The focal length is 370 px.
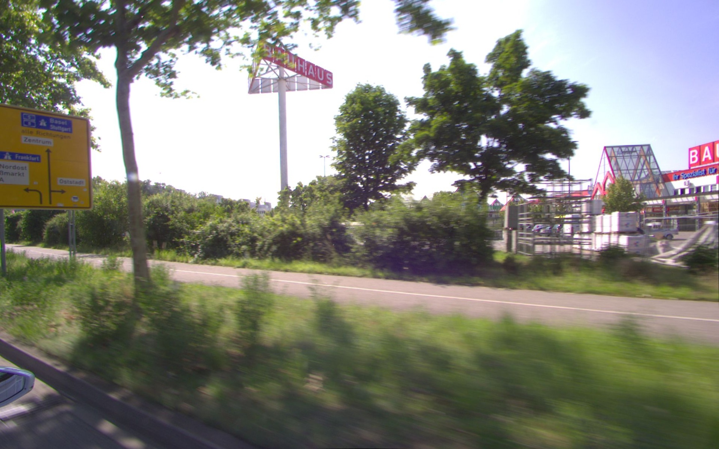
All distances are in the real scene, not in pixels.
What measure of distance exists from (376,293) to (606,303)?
15.0 feet

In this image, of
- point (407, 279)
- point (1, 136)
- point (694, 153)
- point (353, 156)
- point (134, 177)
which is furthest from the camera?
point (694, 153)

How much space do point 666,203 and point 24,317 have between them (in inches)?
2615

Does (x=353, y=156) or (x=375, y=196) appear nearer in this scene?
(x=375, y=196)

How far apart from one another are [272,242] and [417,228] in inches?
256

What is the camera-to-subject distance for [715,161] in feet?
169

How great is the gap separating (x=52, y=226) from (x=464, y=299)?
44263 millimetres

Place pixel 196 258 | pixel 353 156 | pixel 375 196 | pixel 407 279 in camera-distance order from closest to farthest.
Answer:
pixel 407 279, pixel 196 258, pixel 375 196, pixel 353 156

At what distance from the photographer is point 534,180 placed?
16.0 m

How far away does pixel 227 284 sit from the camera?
386 inches

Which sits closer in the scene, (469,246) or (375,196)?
(469,246)

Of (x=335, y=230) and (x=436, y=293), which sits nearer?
(x=436, y=293)

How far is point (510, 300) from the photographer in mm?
7503

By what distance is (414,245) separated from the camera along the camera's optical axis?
40.8 feet

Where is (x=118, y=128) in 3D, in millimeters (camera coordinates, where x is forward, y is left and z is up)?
(6017, 3951, 1617)

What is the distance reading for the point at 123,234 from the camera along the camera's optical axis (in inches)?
1102

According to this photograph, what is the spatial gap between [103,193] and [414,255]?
23.2 metres

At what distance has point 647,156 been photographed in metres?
64.3

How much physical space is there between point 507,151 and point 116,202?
83.6 feet

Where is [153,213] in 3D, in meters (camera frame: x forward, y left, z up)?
(21.34, 12.00, 0.97)

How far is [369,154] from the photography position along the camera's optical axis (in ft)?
67.4

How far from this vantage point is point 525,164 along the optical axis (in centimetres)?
1264

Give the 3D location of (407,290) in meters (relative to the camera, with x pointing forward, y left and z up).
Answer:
(8.68, -1.13, -1.35)
